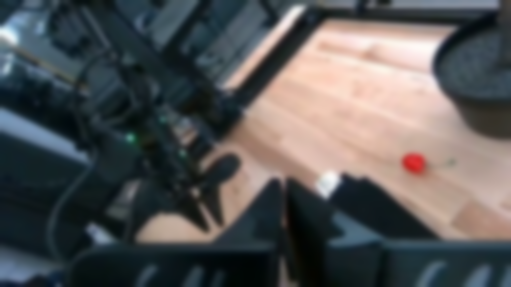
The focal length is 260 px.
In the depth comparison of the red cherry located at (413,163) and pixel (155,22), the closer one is the red cherry located at (413,163).
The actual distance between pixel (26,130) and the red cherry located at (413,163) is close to one hundred forty-five inches.
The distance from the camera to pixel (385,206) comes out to thirteen inches.
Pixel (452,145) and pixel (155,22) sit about fifty-seven inches from each other.
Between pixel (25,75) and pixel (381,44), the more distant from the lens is pixel (25,75).
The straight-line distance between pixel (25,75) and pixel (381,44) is one hundred fifty-three inches.
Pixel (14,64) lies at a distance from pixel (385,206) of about one hundred fifty-eight inches.
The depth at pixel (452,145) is thirteen inches.
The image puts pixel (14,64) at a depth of one hundred thirteen inches.
